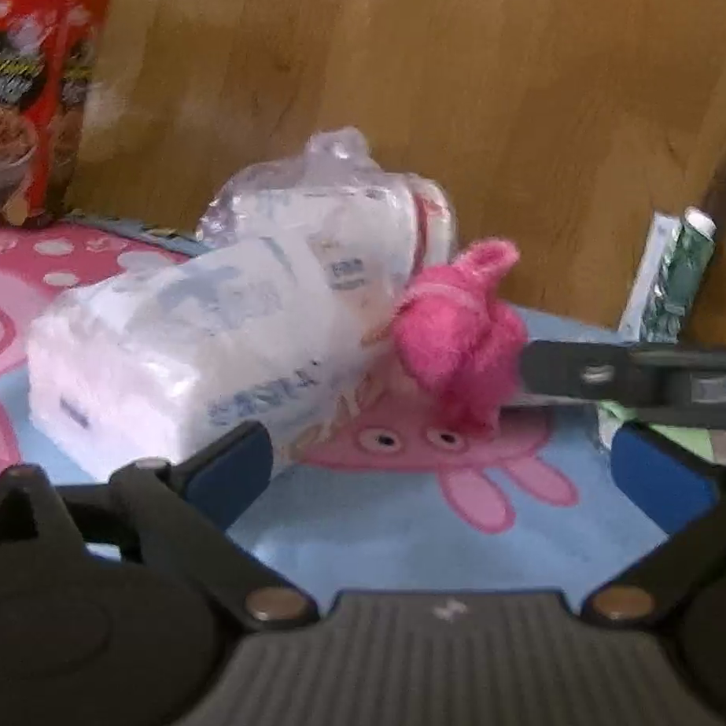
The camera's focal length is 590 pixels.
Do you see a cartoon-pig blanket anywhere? Yes
